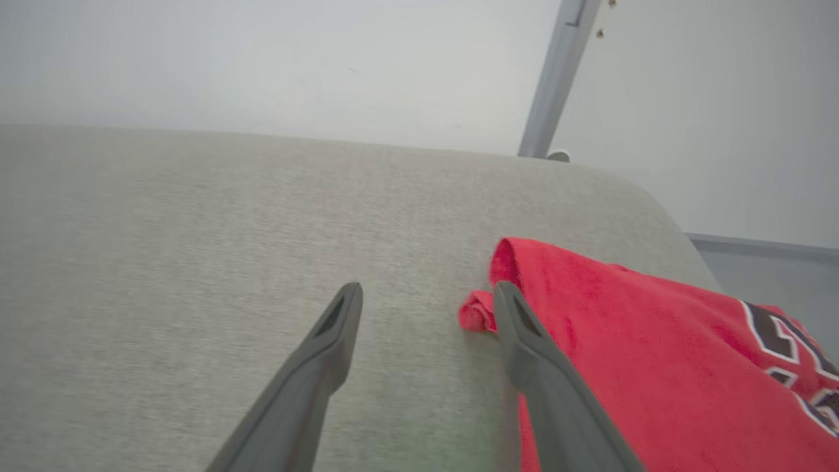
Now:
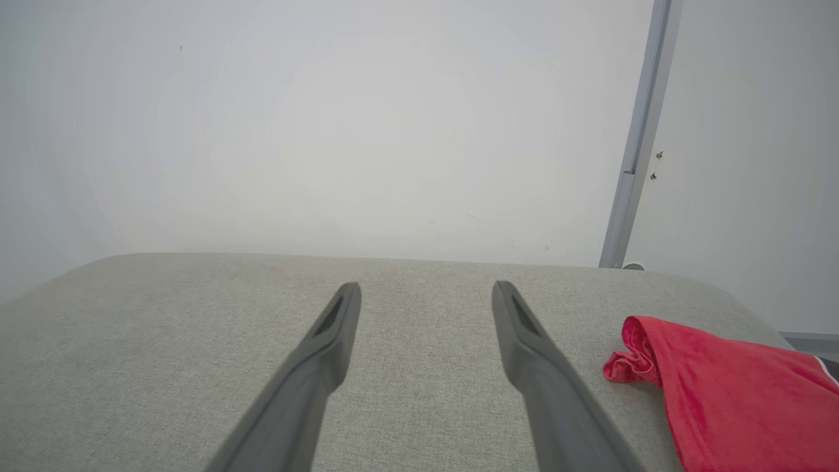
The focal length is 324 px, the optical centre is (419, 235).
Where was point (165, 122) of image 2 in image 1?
out of view
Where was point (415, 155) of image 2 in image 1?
out of view
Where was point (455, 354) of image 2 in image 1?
[252, 290]
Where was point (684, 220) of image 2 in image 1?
[624, 98]
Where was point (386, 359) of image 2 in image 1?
[140, 301]
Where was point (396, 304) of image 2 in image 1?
[191, 207]
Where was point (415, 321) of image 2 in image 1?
[211, 235]
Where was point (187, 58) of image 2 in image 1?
out of view
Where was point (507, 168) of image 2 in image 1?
[408, 0]
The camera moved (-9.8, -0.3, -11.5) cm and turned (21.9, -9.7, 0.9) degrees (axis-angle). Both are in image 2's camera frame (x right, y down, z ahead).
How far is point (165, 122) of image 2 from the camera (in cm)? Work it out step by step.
Same point in image 1: out of view, so can't triangulate
Depth ≈ 56.8 cm
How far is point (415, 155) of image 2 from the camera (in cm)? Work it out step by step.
Same point in image 1: out of view, so can't triangulate
Depth ≈ 56.8 cm
